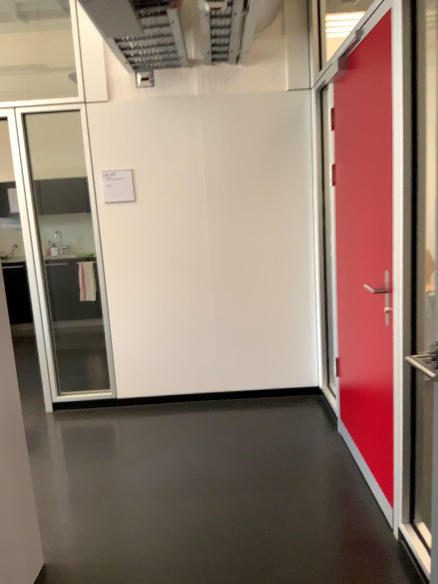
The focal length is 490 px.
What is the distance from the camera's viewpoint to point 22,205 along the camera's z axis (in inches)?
132

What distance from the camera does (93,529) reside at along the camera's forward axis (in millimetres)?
2230

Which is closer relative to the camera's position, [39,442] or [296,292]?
[39,442]

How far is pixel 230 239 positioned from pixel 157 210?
545 mm

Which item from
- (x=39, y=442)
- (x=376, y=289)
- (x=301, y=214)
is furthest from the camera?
(x=301, y=214)

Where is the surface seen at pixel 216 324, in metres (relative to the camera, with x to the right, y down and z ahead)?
(-0.02, 0.24, 3.53)

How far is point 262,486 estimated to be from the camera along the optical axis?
2484 millimetres

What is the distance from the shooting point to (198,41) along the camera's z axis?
10.4 ft

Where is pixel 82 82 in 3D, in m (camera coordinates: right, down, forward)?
(-0.91, -1.37, 3.22)

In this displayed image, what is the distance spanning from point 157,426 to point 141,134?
1951 millimetres

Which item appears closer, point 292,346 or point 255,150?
point 255,150

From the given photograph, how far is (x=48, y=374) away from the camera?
3.56m

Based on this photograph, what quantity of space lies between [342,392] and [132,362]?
1554mm

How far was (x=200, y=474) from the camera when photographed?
2.63m

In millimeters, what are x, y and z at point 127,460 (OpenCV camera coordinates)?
(-530, 981, 2816)

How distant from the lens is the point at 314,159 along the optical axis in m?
3.31

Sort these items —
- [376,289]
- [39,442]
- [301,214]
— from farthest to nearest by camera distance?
1. [301,214]
2. [39,442]
3. [376,289]

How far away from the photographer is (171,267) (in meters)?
3.46

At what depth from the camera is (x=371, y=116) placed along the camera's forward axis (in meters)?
2.03

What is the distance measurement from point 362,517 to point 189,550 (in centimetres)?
78

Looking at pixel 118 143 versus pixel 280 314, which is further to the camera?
pixel 280 314

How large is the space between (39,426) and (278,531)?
1.95 meters

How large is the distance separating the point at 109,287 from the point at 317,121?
1.81 metres
